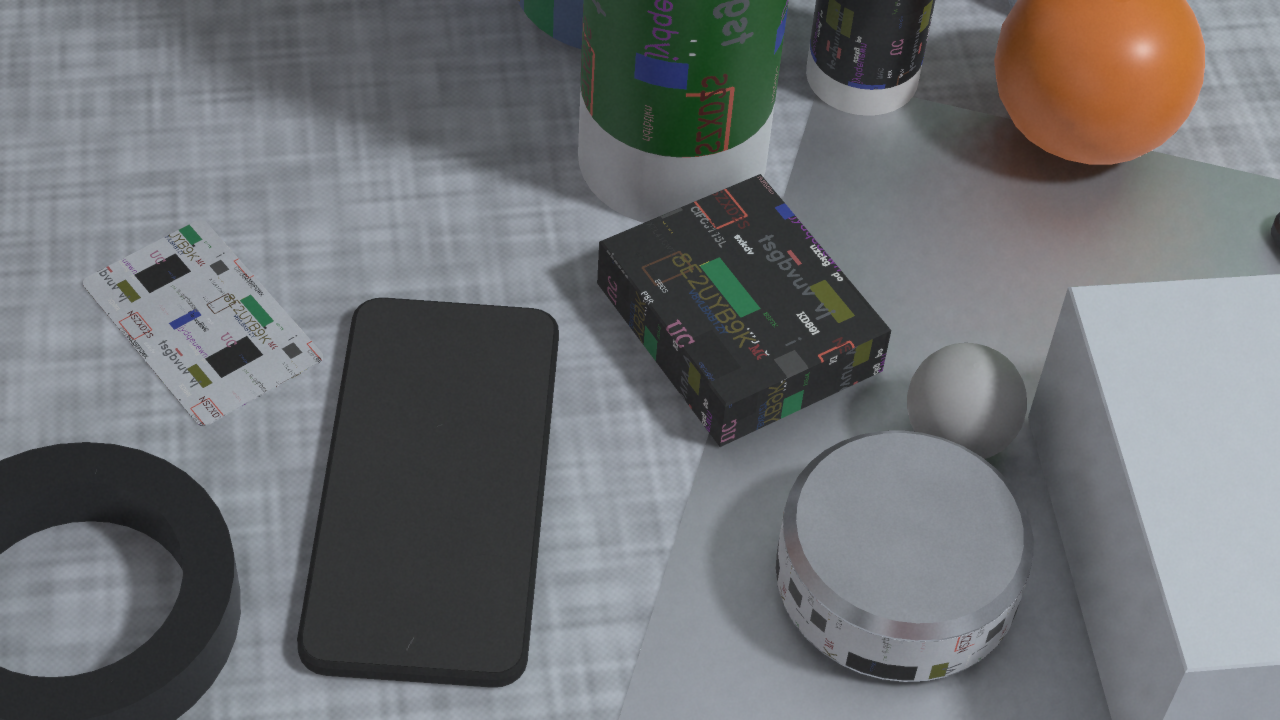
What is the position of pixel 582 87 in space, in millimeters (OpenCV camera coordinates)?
(-22, -105, 863)

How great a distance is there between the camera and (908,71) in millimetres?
910

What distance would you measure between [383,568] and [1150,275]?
32.4cm

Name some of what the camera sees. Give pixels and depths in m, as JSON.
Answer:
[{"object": "phone", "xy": [432, 495], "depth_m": 0.788}, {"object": "can", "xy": [903, 555], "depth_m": 0.749}]

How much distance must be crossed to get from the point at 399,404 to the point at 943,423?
19.5cm

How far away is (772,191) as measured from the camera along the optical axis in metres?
0.86

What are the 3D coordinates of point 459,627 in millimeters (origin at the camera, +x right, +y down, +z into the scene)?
(-61, 90, 755)

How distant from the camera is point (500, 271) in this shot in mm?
863

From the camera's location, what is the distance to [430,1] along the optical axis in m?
0.95

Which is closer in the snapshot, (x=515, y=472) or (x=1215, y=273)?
(x=515, y=472)

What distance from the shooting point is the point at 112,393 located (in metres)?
0.82

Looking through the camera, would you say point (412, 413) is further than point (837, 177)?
No

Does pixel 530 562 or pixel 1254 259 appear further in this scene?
pixel 1254 259

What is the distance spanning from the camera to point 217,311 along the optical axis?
0.84 m

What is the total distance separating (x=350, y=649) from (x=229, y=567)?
0.05m

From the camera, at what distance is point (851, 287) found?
2.728 feet

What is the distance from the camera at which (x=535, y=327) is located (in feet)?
2.74

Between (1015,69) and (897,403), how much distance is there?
146mm
